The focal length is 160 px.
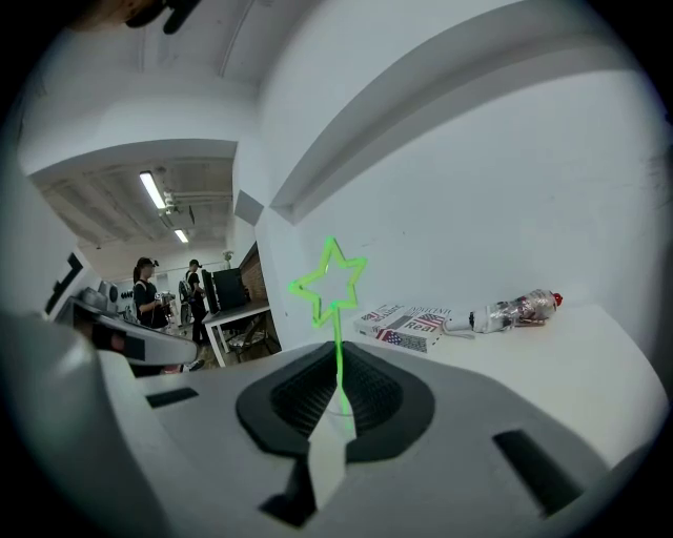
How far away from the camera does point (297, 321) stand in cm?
100.0

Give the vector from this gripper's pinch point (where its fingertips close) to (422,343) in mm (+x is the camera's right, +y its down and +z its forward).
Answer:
(192, 117, 199)

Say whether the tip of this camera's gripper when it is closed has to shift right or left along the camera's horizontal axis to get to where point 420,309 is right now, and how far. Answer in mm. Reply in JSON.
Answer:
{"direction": "right", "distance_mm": 265}

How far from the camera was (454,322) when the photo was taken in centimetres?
32.8

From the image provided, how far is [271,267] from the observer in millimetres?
1029

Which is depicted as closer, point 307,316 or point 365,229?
point 365,229

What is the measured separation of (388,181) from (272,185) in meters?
0.725

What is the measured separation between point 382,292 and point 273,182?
872mm

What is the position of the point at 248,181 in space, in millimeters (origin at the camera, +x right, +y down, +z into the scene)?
(-600, -571, 914)

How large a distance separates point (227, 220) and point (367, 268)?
4735mm

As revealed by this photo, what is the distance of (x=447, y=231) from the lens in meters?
0.396

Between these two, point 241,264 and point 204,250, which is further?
point 204,250

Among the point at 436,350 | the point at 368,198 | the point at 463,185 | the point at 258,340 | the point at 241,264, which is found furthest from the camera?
the point at 241,264

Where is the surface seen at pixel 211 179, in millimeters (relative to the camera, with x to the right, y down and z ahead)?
(-2446, -1689, 2377)

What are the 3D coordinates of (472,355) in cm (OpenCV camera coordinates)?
(26.4, 17.6, 23.0)

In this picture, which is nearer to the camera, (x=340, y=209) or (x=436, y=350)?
(x=436, y=350)

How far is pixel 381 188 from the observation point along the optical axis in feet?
1.744

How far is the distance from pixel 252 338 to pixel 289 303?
0.927 meters

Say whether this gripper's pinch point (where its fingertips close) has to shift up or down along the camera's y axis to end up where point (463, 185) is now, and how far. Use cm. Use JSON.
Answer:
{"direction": "up", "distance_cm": 27.0}

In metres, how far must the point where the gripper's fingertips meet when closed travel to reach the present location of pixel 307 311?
0.999

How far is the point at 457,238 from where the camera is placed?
0.377 meters

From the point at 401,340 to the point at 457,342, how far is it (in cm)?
13.4

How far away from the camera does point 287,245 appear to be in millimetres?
1036

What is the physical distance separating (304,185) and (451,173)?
746 mm

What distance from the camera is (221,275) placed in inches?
66.09

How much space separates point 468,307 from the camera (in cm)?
37.6

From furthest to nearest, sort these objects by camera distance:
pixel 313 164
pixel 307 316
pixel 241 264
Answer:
pixel 241 264, pixel 307 316, pixel 313 164
